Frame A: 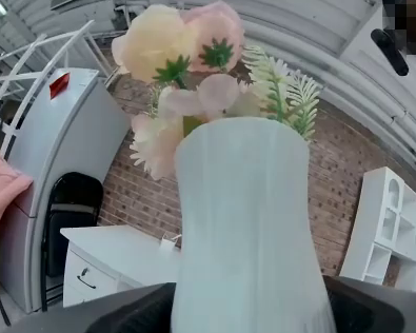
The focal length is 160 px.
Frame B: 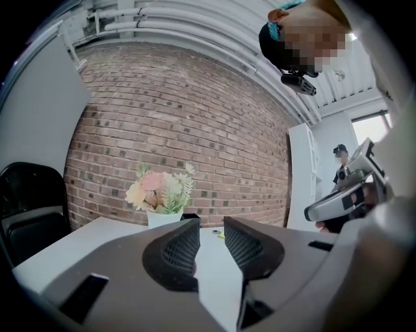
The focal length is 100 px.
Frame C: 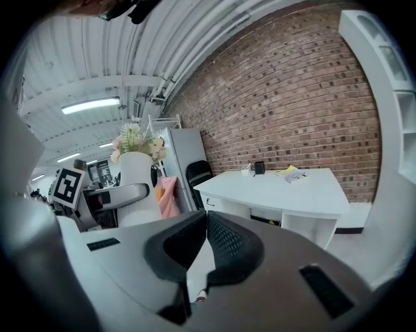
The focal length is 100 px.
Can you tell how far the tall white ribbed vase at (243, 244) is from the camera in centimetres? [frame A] About 5.6cm
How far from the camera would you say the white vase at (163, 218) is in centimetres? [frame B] About 16.2cm
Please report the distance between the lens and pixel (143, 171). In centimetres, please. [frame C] About 18.3cm
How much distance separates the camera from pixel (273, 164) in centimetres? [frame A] About 6.9cm
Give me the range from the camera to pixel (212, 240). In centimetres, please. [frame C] About 9.3cm
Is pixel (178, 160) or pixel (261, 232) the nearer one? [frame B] Pixel (261, 232)
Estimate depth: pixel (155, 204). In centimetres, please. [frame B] About 16.0cm
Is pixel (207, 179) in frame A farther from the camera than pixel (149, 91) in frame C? No
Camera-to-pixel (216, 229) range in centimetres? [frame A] About 6.3cm
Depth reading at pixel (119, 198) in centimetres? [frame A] About 122.4cm
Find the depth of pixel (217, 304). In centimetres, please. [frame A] About 4.7cm
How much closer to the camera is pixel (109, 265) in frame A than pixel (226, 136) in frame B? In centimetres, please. 23.0cm
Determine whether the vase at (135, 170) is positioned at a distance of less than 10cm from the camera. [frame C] No
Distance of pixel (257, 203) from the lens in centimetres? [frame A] About 6.2cm
